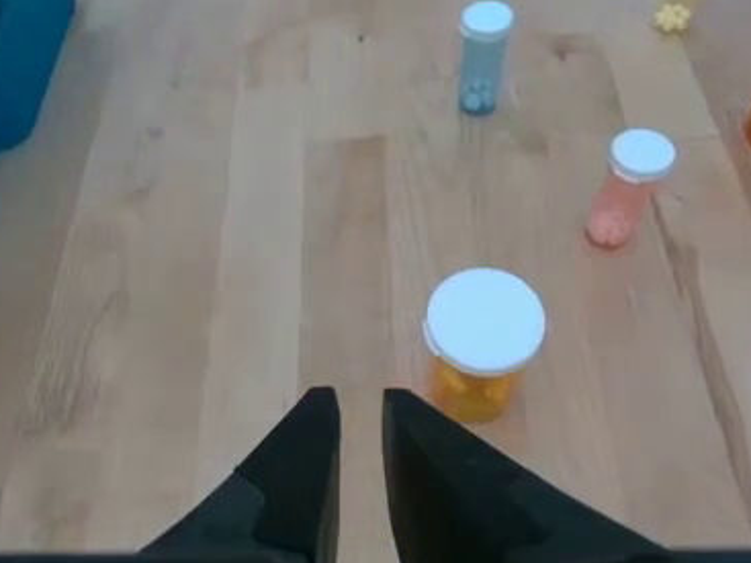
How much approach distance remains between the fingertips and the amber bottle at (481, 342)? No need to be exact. 13cm
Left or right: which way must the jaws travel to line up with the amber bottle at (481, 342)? right
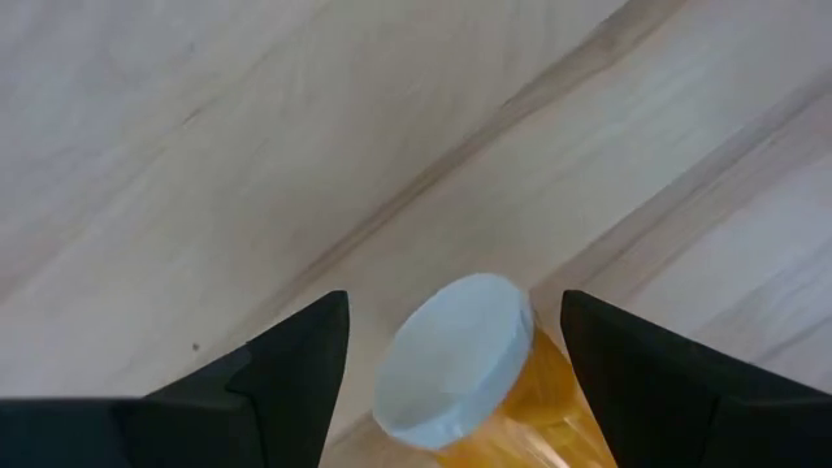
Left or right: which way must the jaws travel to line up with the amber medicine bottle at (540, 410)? right
